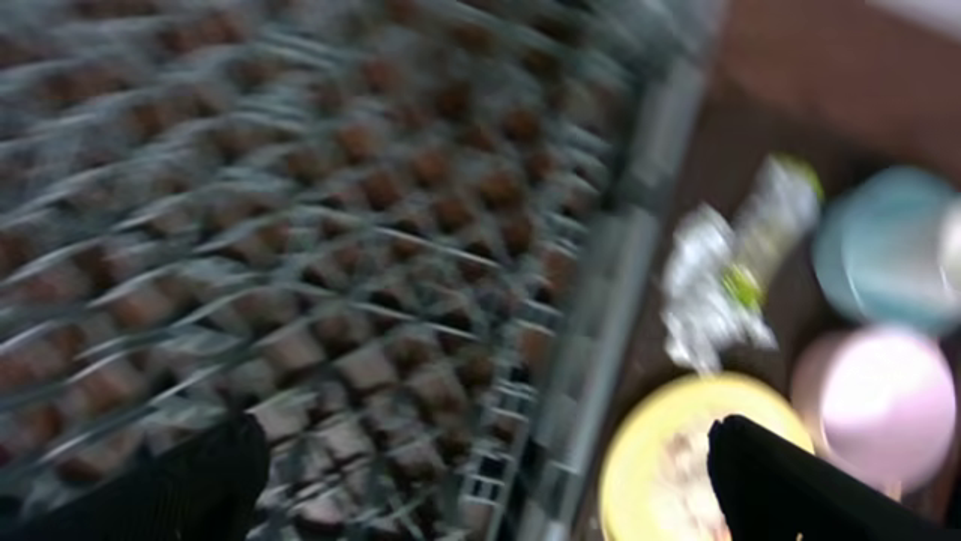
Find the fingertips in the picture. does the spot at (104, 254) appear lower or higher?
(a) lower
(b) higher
b
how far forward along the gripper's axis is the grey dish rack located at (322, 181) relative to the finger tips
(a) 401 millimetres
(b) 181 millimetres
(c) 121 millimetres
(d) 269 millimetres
d
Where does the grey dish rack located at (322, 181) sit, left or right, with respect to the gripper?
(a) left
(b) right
a
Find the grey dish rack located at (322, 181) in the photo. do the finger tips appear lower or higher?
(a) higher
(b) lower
b
